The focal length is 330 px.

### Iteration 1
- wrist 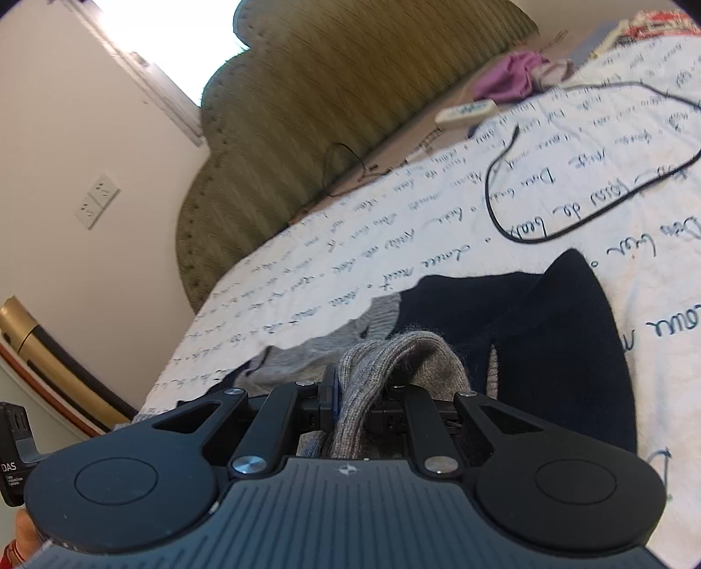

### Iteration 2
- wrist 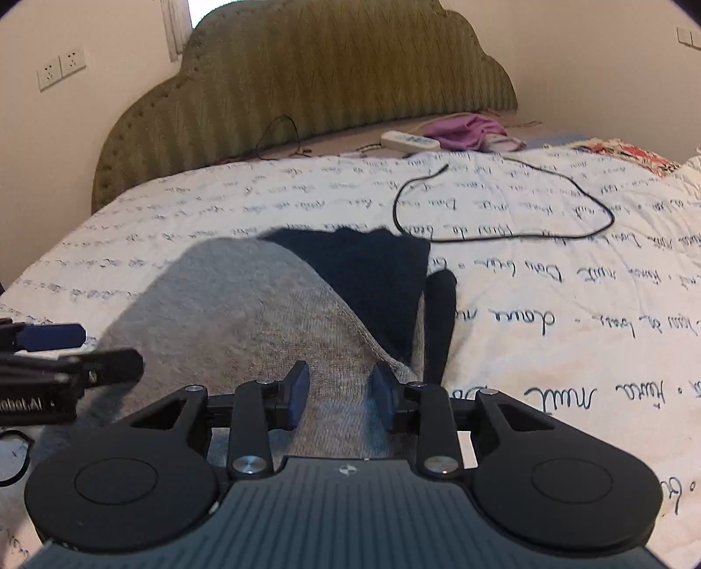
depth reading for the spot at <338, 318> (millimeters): 174
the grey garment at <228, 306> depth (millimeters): 188
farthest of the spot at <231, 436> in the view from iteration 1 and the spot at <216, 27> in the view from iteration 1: spot at <216, 27> in the view from iteration 1
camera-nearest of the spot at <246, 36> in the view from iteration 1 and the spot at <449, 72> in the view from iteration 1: spot at <246, 36> in the view from iteration 1
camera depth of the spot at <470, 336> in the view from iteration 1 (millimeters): 186
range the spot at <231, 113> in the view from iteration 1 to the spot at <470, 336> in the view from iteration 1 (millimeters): 971
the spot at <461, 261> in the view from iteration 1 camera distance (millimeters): 259
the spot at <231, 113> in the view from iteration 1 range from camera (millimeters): 843
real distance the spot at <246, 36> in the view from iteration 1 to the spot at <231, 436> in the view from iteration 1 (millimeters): 1158
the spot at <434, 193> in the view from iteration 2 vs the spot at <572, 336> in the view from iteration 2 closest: spot at <572, 336> in the view from iteration 2
